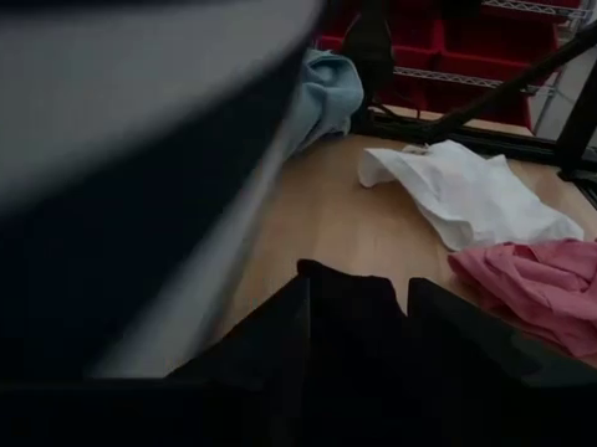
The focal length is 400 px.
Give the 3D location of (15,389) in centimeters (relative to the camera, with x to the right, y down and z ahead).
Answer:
(-2.5, 1.5, 3.7)

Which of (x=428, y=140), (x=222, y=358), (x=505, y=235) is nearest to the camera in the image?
(x=222, y=358)

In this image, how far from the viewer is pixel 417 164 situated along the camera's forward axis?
0.475m

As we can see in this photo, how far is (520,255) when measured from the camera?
0.365 metres

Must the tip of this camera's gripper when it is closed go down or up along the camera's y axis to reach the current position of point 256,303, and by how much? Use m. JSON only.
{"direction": "down", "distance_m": 0.049}

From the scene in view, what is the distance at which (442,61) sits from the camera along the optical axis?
1.779 m

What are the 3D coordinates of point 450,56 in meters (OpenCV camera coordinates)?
(0.681, -0.748, 1.758)

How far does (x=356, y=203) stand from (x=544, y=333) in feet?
0.820

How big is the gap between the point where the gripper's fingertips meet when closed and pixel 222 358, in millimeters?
53

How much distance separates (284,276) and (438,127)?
0.442 m

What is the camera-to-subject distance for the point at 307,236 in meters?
0.435

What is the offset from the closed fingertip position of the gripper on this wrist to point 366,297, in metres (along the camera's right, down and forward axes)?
(0.044, 0.046, 0.250)

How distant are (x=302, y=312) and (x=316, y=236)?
1.154ft

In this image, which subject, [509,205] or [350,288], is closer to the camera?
[350,288]

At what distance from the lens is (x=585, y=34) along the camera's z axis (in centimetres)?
54.3

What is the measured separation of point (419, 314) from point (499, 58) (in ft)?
6.969

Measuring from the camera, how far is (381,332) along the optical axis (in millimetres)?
323

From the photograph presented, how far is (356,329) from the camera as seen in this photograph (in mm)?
323

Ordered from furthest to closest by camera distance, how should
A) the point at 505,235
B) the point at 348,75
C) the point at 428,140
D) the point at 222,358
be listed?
the point at 428,140
the point at 348,75
the point at 505,235
the point at 222,358

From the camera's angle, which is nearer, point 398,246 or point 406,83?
point 398,246

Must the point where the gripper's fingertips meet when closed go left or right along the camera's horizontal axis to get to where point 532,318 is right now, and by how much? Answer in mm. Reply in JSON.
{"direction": "right", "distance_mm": 182}

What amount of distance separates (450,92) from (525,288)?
1732 mm

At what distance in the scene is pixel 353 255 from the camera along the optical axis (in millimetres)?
415

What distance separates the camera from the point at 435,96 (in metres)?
1.858

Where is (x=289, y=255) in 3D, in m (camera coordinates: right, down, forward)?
(-0.009, 0.032, 0.407)

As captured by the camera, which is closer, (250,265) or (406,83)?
(250,265)

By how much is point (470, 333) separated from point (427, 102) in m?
1.987
